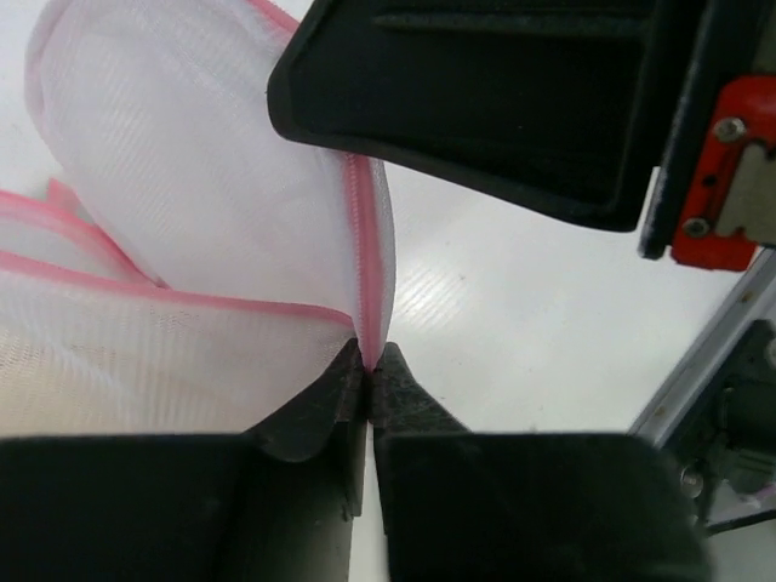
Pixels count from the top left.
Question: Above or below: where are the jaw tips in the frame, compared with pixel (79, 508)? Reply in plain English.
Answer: In the frame, the jaw tips are above pixel (79, 508).

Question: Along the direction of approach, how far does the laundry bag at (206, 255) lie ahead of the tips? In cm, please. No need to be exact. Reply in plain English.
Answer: Only counting the approach direction, the laundry bag is forward of the fingertip plane by 9 centimeters.

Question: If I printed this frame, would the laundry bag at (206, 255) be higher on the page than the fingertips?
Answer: Yes.

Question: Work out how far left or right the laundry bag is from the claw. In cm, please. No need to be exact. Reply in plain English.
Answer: In the left-right direction, the laundry bag is displaced from the claw by 9 centimeters to the left.

